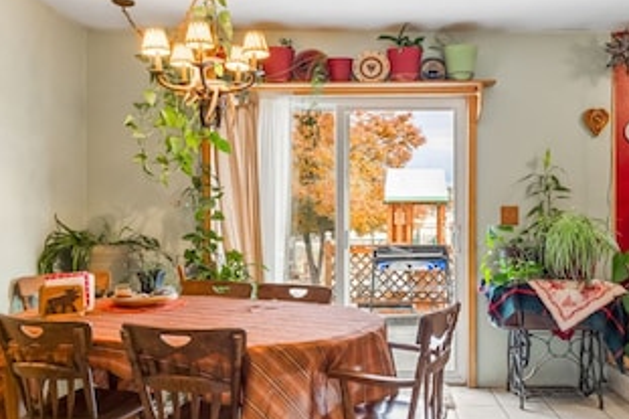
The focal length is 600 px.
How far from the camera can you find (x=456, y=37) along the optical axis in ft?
13.0

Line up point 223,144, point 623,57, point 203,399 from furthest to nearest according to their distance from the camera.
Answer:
point 623,57, point 223,144, point 203,399

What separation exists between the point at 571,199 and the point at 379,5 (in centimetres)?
181

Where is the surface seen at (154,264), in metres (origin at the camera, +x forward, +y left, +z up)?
(4.11, 1.04, -0.36)

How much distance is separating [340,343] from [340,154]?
217cm

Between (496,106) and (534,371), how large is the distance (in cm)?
179

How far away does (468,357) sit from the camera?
395 centimetres

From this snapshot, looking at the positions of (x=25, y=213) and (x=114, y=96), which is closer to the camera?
(x=25, y=213)

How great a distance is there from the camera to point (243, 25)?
13.0 feet

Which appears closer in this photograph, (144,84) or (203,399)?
(203,399)

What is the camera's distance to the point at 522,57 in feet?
12.9

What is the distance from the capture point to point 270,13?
3716 mm

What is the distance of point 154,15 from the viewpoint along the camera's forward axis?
12.5 feet

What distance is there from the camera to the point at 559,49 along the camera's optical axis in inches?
153

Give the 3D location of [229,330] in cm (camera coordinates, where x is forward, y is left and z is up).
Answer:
(194, 26, -39)

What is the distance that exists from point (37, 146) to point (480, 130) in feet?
8.95

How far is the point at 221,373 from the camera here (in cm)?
201

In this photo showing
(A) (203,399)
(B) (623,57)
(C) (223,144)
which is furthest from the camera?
(B) (623,57)

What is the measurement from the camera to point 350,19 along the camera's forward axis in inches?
149

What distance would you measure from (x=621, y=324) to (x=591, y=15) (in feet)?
6.21

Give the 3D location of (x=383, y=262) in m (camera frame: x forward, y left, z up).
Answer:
(4.12, -0.49, -0.37)

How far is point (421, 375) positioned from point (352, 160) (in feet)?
7.55

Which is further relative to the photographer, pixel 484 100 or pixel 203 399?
pixel 484 100
